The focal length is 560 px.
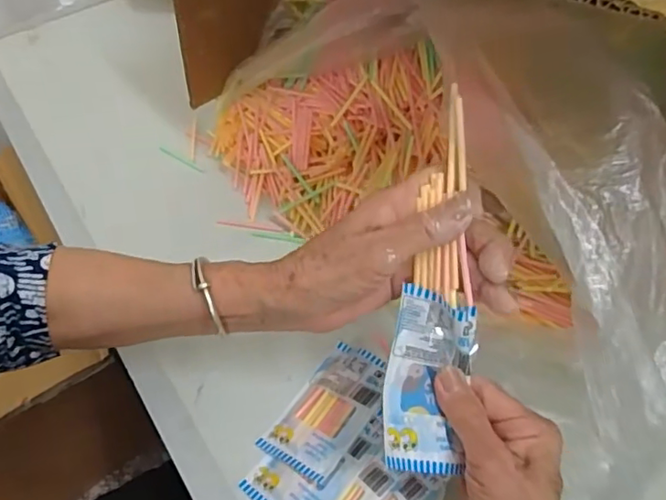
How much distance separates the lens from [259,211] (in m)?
0.53

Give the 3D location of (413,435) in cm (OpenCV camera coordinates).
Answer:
(4.6, 10.7, 32.2)

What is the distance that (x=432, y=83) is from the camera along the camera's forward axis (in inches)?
20.61

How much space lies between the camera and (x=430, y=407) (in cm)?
33.3

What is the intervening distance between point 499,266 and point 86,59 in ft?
1.93

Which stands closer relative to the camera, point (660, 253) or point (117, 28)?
point (660, 253)

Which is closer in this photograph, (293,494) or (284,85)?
(293,494)

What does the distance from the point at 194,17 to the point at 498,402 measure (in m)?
0.41

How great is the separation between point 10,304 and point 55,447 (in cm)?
45.9

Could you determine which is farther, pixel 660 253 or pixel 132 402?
pixel 132 402

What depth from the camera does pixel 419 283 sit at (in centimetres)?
33.3

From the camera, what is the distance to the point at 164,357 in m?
0.43

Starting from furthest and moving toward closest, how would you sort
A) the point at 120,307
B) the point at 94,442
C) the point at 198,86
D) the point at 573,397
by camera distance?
1. the point at 94,442
2. the point at 198,86
3. the point at 573,397
4. the point at 120,307

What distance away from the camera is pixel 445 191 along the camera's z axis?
0.32m

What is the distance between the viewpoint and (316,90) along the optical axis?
0.57 meters

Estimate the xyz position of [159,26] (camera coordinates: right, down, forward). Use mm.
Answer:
(-223, -284, 718)

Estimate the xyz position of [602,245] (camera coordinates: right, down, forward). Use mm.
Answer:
(126, -1, 276)

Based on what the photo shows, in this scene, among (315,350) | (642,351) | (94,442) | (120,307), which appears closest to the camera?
(642,351)

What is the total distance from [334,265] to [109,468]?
577 mm

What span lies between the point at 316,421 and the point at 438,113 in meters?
0.30

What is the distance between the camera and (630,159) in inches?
11.09

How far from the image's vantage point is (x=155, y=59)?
67.2cm

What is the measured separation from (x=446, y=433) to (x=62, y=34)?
675 mm
